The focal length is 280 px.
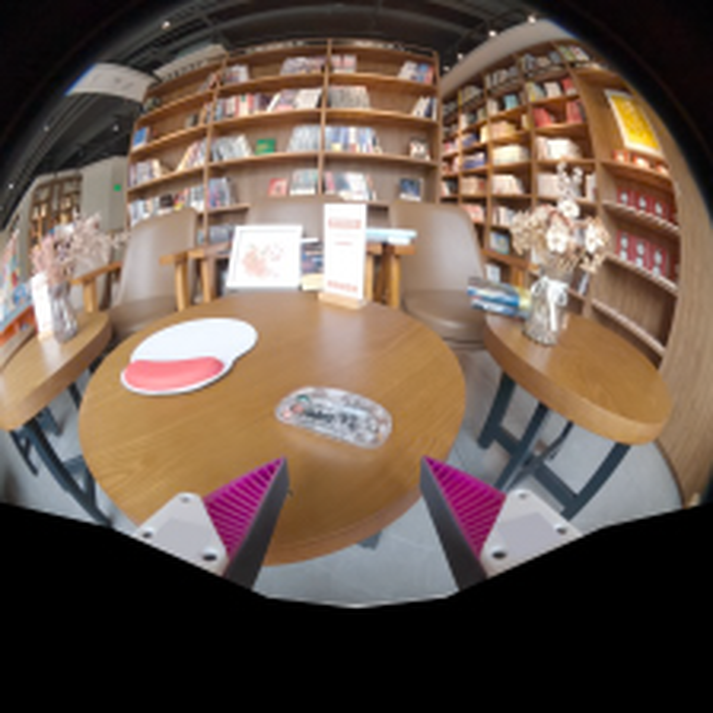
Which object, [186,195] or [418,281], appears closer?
[418,281]

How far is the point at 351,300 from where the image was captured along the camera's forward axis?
0.586m

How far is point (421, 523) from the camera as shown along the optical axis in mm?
672

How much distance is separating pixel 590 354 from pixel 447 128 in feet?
15.204

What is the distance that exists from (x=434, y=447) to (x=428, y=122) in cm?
237.7

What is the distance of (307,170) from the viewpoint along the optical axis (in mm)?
1695

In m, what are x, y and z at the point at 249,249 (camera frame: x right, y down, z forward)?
(-0.450, -0.444, 1.053)

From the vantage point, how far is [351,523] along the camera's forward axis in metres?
0.182

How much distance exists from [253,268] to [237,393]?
88.1 centimetres

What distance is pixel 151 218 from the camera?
98.9 cm

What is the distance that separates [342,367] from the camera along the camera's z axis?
37.6cm

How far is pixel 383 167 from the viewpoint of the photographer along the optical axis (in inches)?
75.22

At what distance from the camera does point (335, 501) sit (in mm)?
199

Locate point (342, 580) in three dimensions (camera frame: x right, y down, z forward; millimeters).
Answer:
(-37, 562, 519)

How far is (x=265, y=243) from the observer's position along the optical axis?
106.4 cm

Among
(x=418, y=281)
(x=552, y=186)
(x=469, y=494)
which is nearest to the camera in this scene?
(x=469, y=494)

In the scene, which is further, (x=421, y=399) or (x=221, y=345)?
(x=221, y=345)

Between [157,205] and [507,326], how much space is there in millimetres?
2563

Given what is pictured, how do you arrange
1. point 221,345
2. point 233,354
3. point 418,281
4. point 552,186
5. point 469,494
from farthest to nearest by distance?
point 552,186, point 418,281, point 221,345, point 233,354, point 469,494

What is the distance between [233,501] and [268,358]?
0.302 meters

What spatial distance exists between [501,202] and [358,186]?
1921mm

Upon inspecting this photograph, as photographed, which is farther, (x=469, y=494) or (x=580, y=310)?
(x=580, y=310)

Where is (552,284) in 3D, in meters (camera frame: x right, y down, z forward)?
(0.378, -0.137, 0.428)
